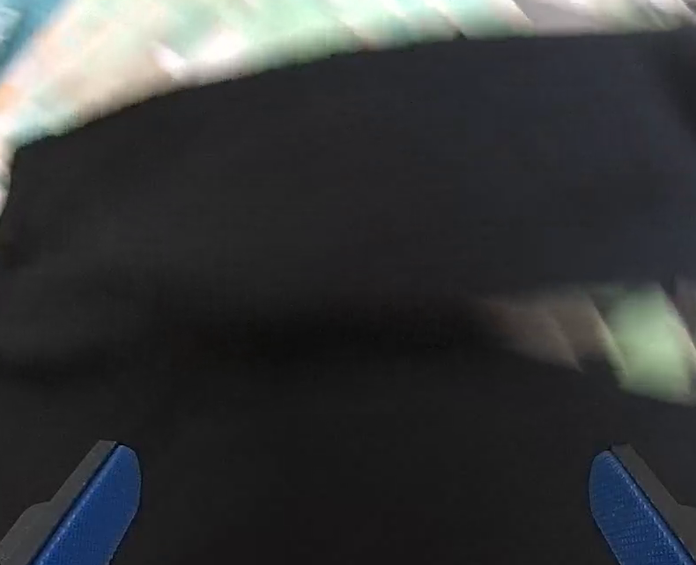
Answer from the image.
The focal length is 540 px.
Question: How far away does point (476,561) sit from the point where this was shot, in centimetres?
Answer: 17.3

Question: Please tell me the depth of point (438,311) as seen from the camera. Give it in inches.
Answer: 8.6

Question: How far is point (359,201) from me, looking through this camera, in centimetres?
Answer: 25.0

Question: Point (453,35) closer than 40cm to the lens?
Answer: Yes

